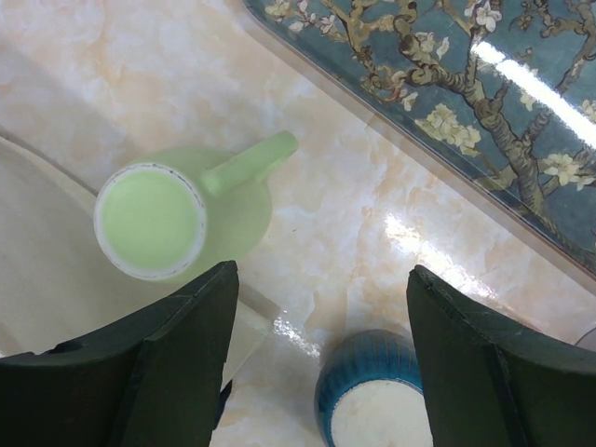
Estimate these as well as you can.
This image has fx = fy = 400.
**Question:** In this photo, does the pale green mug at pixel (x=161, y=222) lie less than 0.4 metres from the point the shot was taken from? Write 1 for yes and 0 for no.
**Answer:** 1

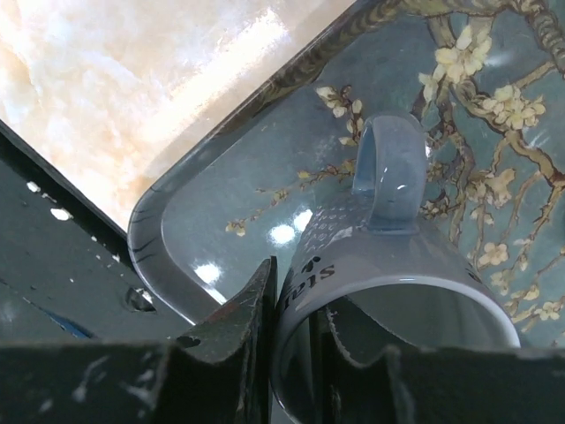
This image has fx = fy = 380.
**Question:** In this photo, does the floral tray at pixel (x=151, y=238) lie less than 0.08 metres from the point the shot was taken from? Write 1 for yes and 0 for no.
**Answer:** 0

